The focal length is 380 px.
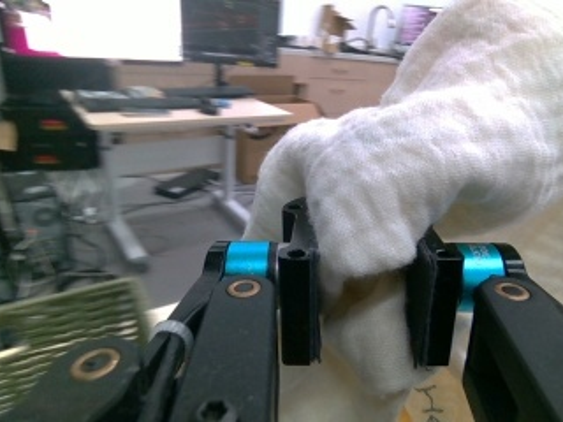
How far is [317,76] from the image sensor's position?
299.5 centimetres

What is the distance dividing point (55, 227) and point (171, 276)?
47.6 centimetres

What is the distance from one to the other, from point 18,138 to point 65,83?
0.455 meters

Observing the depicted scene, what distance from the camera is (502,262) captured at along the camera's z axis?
0.076 metres

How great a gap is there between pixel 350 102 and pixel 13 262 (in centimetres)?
261.2

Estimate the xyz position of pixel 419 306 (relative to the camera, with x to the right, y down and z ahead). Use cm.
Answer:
(3.1, 2.1, 8.2)

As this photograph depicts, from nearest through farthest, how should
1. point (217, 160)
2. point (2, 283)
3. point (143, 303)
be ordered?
point (143, 303) < point (2, 283) < point (217, 160)

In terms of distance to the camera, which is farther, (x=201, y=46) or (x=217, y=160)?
(x=217, y=160)

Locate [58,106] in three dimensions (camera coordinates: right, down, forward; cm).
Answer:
(-134.9, -63.9, 245.2)

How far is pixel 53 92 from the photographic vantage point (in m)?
2.593

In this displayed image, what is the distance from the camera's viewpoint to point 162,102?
1613 millimetres

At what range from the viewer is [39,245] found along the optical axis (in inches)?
60.97

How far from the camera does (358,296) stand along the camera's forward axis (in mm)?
89

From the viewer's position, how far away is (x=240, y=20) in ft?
5.884

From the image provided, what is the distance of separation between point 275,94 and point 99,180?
1317 mm

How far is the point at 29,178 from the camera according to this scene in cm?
164.8

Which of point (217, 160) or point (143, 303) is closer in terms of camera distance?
point (143, 303)
